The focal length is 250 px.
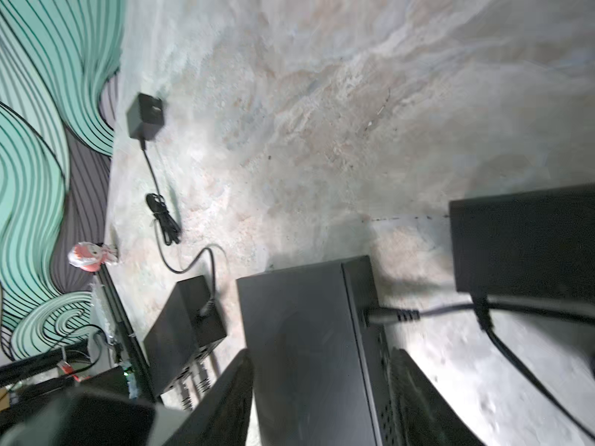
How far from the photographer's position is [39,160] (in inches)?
19.03

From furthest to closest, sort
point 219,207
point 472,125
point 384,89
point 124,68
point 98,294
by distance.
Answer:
point 98,294 > point 124,68 > point 219,207 > point 384,89 > point 472,125

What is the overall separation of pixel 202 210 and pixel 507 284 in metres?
0.26

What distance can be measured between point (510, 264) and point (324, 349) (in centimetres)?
9.6

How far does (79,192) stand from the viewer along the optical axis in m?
0.54

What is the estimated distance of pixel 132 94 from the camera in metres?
0.40

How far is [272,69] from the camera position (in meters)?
0.19

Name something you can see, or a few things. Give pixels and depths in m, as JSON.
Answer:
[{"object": "table", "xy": [338, 116], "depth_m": 0.154}, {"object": "switch", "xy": [301, 309], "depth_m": 0.149}, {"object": "adapter", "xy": [548, 238], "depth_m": 0.074}]

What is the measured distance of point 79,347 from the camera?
0.70 m

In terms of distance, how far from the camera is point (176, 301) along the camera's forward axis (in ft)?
0.86

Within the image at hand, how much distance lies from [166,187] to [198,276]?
0.13 metres

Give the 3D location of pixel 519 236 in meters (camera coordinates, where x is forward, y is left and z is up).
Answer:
(0.079, -0.076, -0.004)

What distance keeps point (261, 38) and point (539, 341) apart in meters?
0.24

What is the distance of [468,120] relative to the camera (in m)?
0.11

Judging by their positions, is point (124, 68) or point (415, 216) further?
point (124, 68)

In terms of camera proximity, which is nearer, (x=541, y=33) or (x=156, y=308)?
(x=541, y=33)

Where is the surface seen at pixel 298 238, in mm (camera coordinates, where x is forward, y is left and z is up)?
(183, -2, -10)

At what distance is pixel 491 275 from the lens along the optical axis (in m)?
0.08
